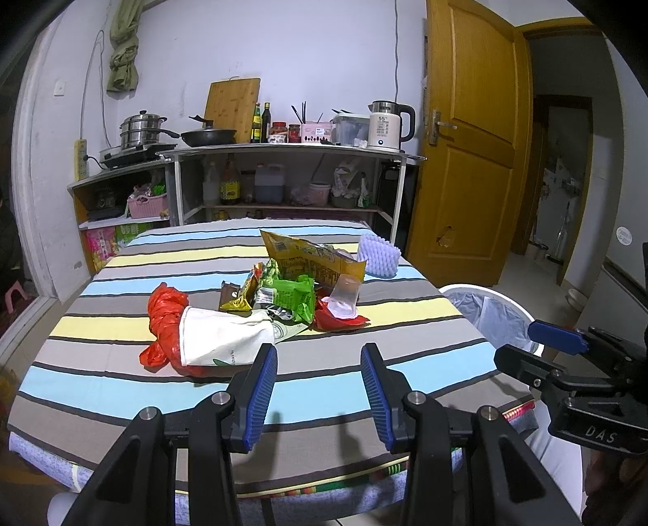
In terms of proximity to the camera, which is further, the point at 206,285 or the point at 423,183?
the point at 423,183

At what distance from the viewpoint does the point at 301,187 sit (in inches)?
52.55

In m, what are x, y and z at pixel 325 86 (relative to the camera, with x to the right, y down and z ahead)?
(0.013, -1.039, 1.212)

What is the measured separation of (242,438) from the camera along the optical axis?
0.058 metres

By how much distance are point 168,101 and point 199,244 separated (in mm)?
1396

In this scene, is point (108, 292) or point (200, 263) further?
point (200, 263)

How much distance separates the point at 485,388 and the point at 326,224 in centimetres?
49.4

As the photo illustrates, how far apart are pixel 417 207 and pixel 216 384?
1205mm

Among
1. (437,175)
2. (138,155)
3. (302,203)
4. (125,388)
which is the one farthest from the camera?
(302,203)

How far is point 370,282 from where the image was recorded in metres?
0.373

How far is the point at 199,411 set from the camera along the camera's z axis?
0.208 feet

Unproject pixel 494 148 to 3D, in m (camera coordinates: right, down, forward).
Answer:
(0.950, -0.668, 1.072)

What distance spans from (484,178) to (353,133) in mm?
768

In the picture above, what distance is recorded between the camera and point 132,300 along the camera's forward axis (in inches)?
10.90

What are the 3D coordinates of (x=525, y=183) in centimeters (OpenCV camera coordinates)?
(129.2, -54.4, 118.6)

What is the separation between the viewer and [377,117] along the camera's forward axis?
0.936 m

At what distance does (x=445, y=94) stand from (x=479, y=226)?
2.547ft

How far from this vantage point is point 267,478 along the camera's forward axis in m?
0.117

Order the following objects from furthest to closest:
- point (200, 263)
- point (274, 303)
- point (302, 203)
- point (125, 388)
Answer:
point (302, 203), point (200, 263), point (274, 303), point (125, 388)

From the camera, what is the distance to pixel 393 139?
3.154 feet

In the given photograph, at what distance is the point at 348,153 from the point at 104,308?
3.704ft

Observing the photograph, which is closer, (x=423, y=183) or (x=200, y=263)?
(x=200, y=263)

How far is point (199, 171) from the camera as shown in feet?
3.989
